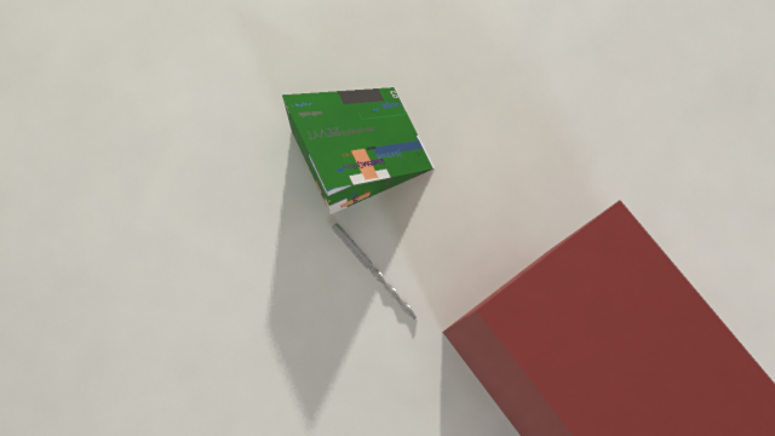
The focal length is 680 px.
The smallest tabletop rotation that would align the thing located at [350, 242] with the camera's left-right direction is 49 degrees.
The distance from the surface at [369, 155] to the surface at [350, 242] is 48 mm.
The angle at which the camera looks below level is 76 degrees.
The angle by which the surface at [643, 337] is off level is 0 degrees.
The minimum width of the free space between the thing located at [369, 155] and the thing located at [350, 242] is 6 mm.
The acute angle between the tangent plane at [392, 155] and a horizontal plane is 37 degrees.
